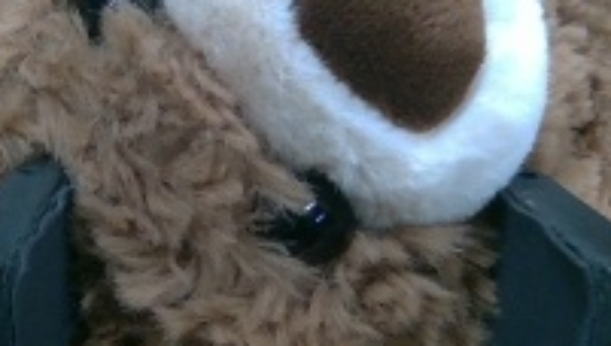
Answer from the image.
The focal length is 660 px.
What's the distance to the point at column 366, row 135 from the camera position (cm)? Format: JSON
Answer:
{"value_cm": 8.8}
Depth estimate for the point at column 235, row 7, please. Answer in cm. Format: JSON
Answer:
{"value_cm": 8.5}
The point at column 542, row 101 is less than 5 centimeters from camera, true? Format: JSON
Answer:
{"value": false}
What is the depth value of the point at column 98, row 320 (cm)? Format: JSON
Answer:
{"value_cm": 9.2}
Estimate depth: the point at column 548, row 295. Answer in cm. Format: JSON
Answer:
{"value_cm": 8.6}
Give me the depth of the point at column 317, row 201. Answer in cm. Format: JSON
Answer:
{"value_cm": 9.0}
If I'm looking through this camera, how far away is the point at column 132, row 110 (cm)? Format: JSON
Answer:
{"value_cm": 8.9}
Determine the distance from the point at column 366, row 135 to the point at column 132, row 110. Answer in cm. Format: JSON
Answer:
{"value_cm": 3.2}
